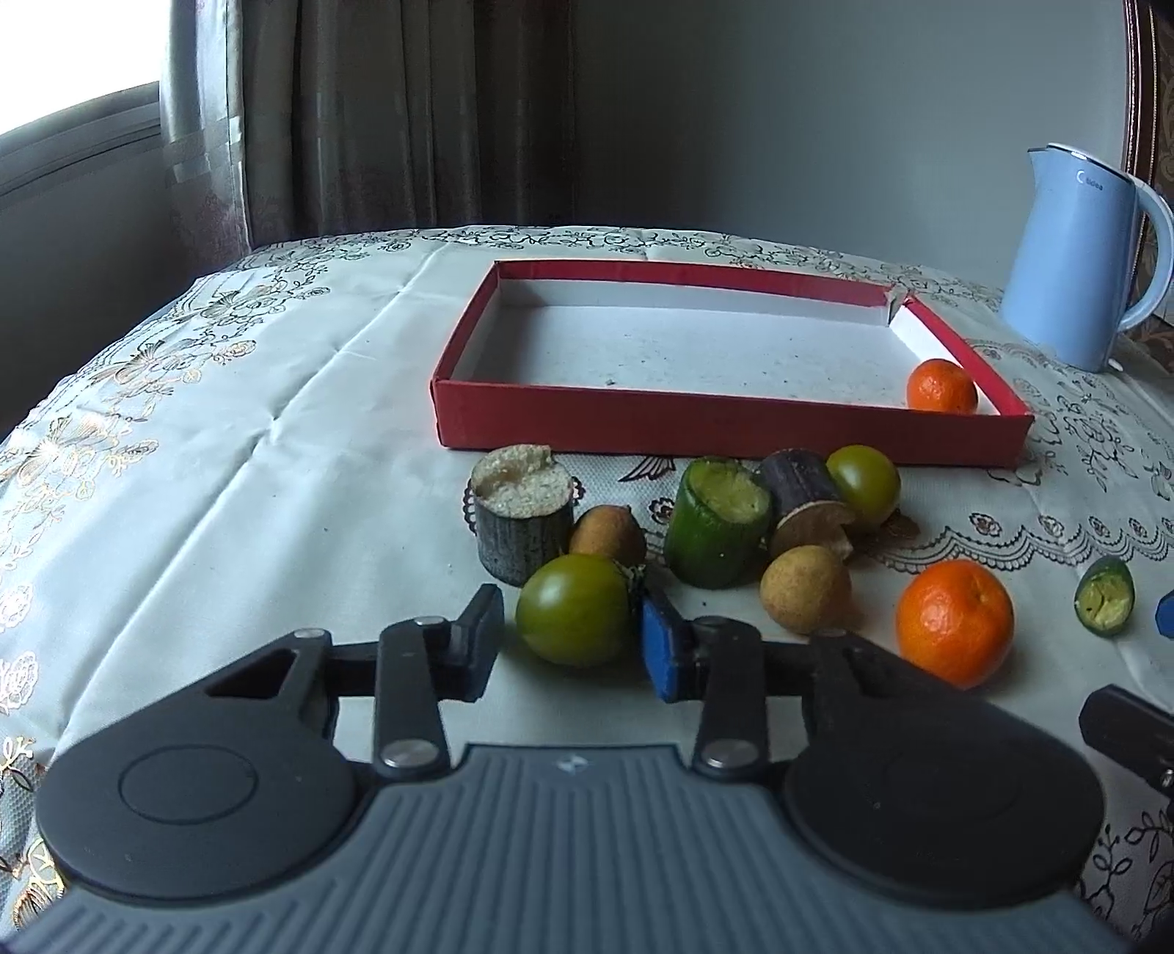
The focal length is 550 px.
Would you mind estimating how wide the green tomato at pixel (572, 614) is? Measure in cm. 3.2 cm.
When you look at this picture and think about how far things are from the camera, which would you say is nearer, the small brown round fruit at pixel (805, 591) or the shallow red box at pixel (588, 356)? The small brown round fruit.
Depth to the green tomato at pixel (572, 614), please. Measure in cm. 14.1 cm.
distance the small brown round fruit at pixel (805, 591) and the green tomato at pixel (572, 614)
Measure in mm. 72 mm.
